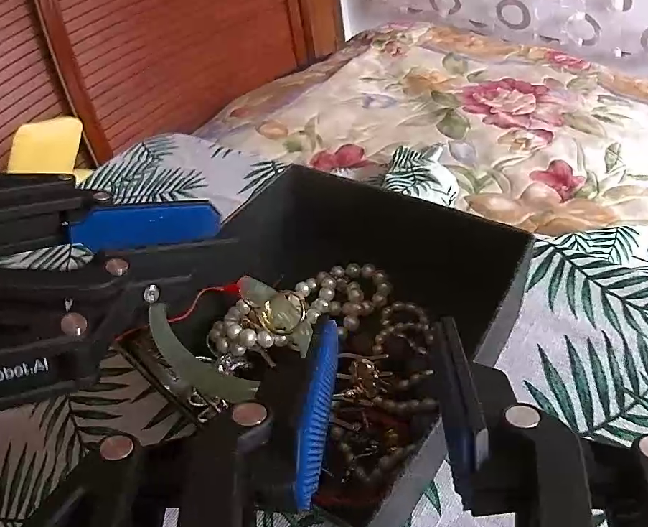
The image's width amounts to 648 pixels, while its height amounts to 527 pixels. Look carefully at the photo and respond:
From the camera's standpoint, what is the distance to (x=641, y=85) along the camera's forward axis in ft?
2.863

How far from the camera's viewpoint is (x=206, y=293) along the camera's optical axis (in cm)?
20.4

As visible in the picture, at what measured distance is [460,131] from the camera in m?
0.826

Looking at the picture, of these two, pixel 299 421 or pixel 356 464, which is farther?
pixel 356 464

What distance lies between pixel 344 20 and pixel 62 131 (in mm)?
1975

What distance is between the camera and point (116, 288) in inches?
4.45

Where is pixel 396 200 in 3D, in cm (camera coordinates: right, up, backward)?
(3.2, 2.7, -19.0)

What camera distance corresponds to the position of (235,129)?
2.858 ft

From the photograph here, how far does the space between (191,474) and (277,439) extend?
0.060ft

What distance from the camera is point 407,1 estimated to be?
6.006ft

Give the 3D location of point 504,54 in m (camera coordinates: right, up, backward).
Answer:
(0.499, 0.588, -1.074)

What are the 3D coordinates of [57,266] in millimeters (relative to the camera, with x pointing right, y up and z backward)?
(-212, -7, -304)

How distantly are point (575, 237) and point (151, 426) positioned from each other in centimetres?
55.8

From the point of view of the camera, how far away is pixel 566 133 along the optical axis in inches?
30.52

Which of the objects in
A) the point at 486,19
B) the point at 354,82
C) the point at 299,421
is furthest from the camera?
the point at 486,19

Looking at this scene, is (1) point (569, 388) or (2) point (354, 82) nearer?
(1) point (569, 388)

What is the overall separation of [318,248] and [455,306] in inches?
3.19

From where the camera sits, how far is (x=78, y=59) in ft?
2.390

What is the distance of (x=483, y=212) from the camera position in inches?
25.50

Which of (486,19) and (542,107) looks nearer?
(542,107)

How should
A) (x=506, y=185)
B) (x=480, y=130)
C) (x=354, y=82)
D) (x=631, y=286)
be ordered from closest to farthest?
(x=631, y=286), (x=506, y=185), (x=480, y=130), (x=354, y=82)

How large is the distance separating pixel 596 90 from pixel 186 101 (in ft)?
3.381

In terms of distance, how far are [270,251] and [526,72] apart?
3.502ft
